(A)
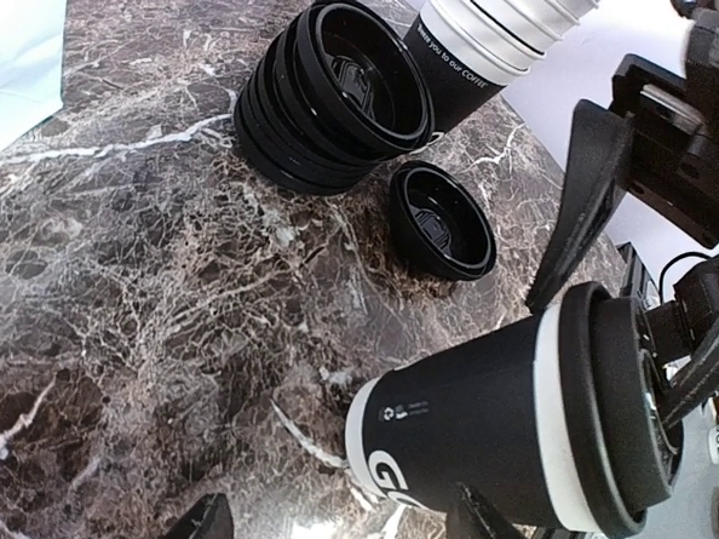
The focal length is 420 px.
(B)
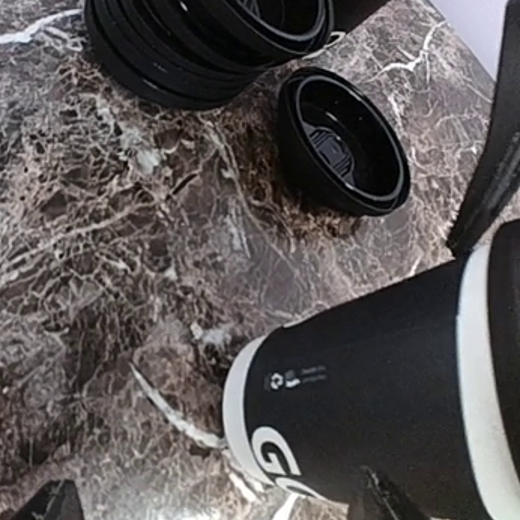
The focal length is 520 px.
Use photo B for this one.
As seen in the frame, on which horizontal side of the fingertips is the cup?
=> right
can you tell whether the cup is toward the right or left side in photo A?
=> right
